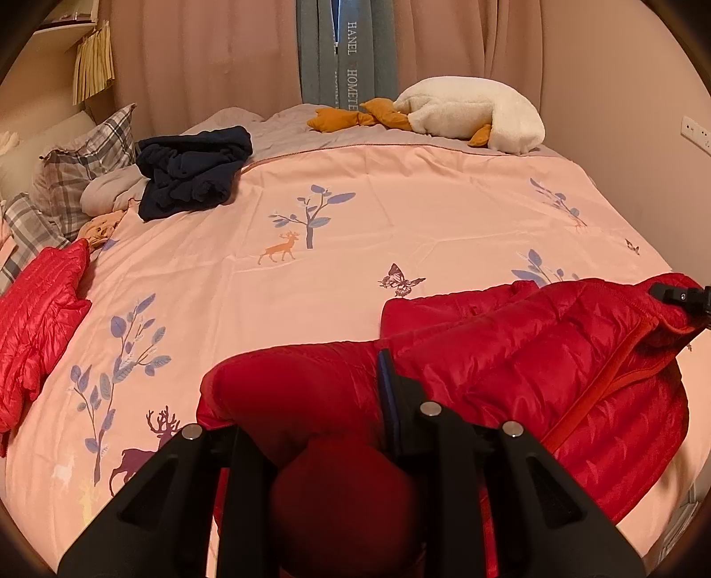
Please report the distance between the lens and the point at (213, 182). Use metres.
0.483m.

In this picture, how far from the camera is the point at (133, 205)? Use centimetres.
52.1cm.

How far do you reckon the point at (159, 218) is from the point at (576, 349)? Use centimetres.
73.8cm.

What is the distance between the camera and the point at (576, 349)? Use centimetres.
13.0cm.

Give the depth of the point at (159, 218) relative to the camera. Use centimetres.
51.2cm.

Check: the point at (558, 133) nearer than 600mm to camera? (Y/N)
N.

